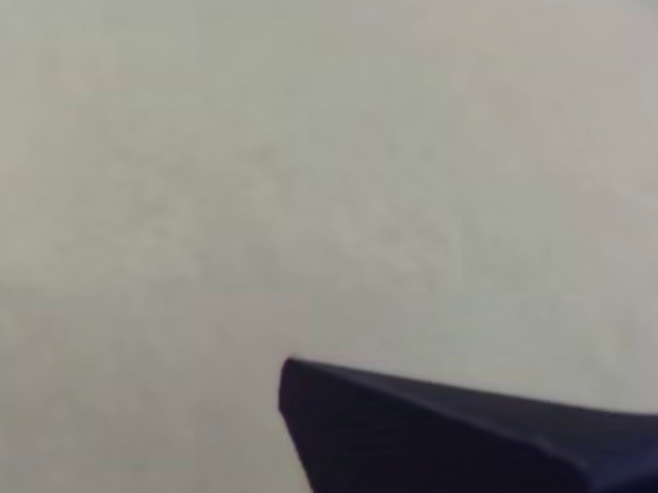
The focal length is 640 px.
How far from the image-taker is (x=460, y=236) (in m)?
0.33

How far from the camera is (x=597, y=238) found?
0.37 metres

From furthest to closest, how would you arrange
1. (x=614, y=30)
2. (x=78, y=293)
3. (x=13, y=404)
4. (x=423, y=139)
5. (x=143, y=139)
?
(x=614, y=30) > (x=423, y=139) > (x=143, y=139) > (x=78, y=293) > (x=13, y=404)

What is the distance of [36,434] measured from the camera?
20.9cm

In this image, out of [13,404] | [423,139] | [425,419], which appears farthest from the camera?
[423,139]

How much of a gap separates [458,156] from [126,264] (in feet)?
0.65

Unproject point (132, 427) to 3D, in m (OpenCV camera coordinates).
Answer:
(-0.070, 0.068, 0.225)

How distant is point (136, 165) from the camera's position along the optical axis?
27.7 centimetres

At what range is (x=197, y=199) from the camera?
28.0 cm

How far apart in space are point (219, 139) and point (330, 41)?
4.27 inches

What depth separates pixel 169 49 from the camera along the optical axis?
318 mm

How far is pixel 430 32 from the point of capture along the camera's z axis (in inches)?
15.96

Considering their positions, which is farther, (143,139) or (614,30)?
(614,30)

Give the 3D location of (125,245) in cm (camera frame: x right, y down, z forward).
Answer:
(-8.5, 0.0, 25.7)

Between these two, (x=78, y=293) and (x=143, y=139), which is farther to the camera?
(x=143, y=139)

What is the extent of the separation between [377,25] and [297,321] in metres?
0.21

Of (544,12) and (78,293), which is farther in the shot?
(544,12)

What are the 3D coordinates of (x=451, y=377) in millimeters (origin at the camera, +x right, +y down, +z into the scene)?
(59, 59, 289)

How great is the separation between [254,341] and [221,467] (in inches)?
2.11

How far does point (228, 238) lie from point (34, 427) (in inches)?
4.55

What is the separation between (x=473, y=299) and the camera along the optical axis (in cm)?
31.4

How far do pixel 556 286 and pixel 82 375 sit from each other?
25.1 cm

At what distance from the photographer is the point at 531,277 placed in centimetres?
33.7
